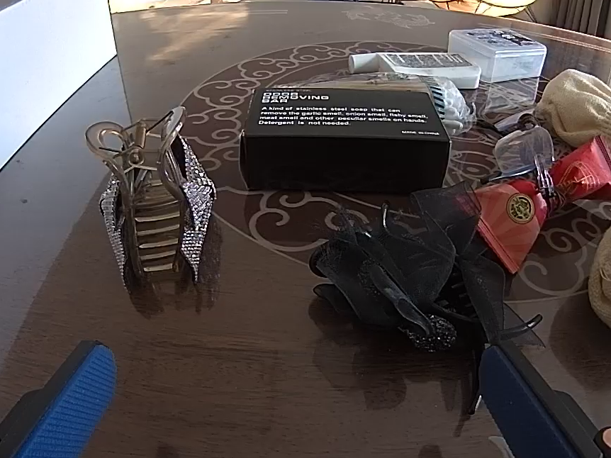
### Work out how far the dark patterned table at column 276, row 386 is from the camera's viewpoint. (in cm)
14.9

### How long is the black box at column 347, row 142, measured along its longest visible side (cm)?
10.7

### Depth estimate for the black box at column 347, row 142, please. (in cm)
21.4

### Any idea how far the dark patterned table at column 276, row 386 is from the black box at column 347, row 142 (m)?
0.122

